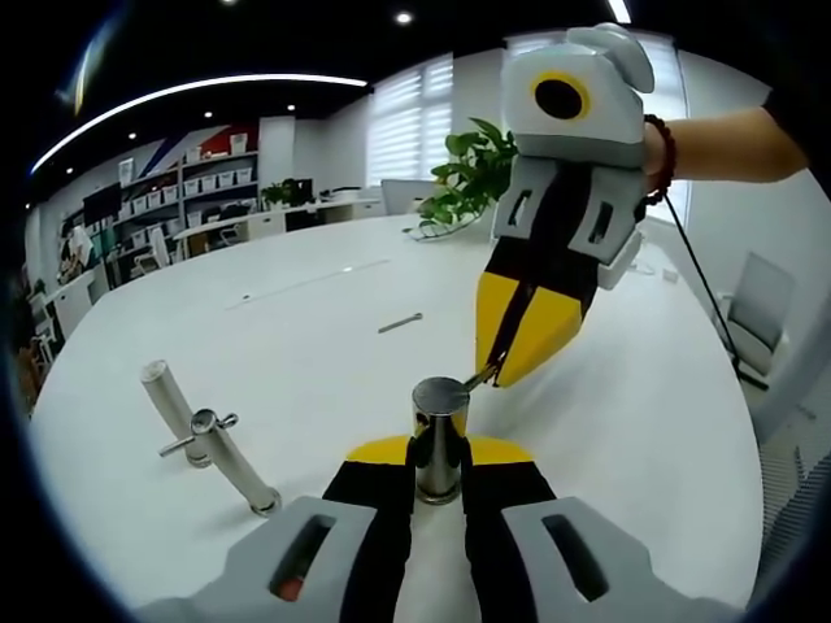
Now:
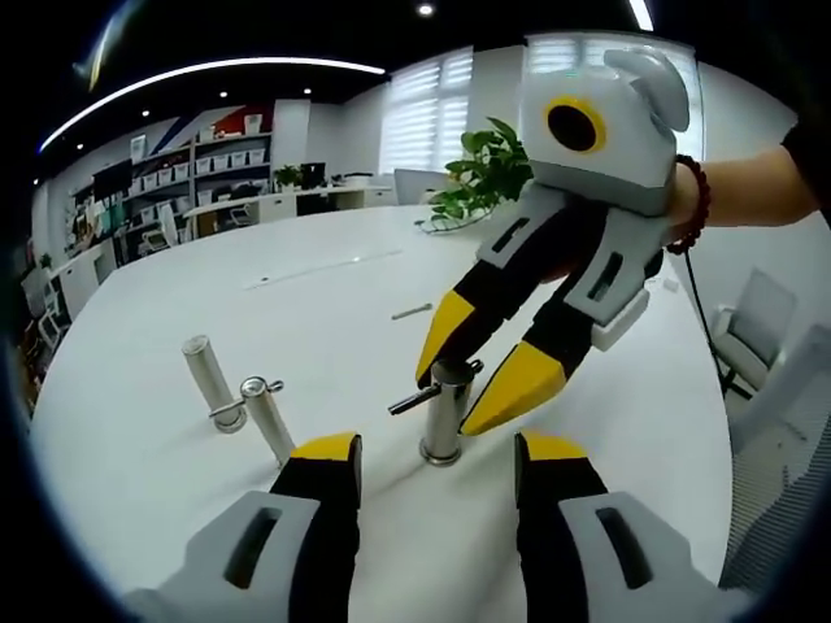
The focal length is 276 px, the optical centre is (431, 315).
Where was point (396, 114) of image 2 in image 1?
[380, 126]
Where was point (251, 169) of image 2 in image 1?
[239, 188]
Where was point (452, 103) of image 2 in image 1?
[435, 111]
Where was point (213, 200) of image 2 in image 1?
[203, 221]
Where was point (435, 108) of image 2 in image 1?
[419, 117]
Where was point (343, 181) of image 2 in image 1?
[331, 196]
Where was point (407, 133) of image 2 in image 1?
[392, 144]
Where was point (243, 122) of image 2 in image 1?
[229, 142]
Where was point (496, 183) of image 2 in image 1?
[484, 184]
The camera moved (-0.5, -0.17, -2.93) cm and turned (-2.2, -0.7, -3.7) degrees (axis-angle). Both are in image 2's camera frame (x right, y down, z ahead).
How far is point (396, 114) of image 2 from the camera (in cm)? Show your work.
Same point in image 1: (380, 126)
Lens distortion: too large to triangulate
Estimated depth ≈ 346.8 cm
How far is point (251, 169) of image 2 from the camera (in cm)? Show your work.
Same point in image 1: (239, 188)
Lens distortion: too large to triangulate
Estimated depth ≈ 361.0 cm
